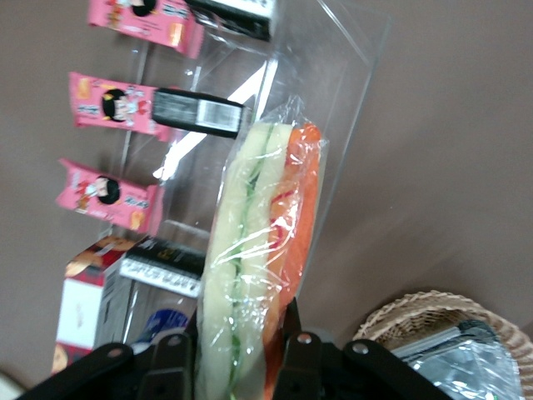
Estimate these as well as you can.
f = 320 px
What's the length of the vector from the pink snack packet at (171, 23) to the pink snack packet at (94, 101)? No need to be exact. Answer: Approx. 113 mm
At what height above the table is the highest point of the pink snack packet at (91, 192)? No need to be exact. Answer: Approx. 68 mm
